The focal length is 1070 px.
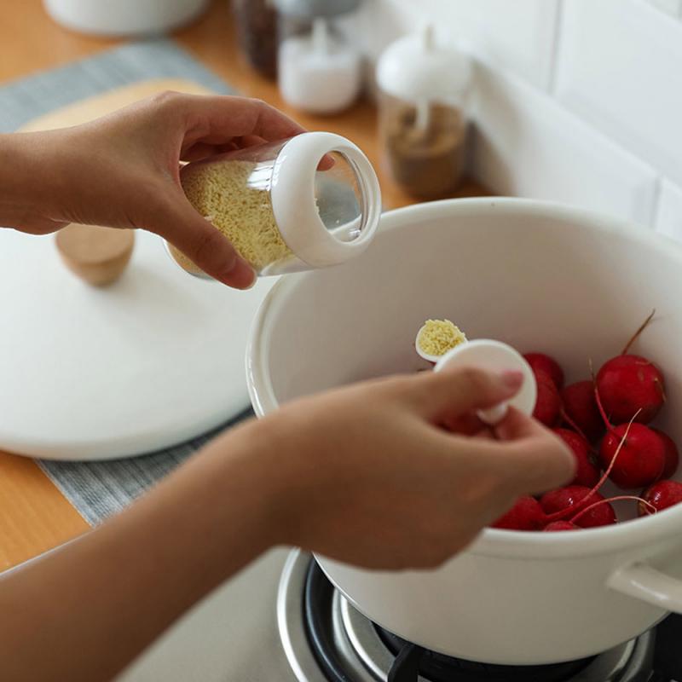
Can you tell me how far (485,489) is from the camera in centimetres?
44

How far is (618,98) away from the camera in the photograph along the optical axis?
89 cm

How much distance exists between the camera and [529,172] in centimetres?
102

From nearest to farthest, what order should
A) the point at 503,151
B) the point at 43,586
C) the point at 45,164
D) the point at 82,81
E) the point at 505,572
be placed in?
the point at 43,586 → the point at 505,572 → the point at 45,164 → the point at 503,151 → the point at 82,81

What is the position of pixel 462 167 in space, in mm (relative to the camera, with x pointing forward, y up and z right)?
(1076, 174, 122)

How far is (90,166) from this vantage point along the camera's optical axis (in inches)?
25.6

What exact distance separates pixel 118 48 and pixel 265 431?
96 centimetres

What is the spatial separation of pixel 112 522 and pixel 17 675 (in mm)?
67

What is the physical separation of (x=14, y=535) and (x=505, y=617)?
39 cm

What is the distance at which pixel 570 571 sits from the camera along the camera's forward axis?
0.51m

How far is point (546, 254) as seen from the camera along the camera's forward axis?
735 millimetres

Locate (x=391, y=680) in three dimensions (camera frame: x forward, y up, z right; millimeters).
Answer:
(632, -200, 30)

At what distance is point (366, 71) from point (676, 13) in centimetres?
46

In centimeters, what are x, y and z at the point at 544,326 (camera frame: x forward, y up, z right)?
(78, 1, 15)

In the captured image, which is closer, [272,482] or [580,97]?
[272,482]

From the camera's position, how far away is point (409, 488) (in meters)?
0.44

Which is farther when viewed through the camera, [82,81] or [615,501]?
[82,81]

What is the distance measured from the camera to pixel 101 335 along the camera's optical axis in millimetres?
894

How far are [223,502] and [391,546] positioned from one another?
0.07 m

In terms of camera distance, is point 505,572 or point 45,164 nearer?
point 505,572

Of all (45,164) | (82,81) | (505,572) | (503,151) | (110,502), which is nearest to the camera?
(505,572)

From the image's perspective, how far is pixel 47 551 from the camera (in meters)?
0.76

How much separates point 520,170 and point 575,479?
16.2 inches
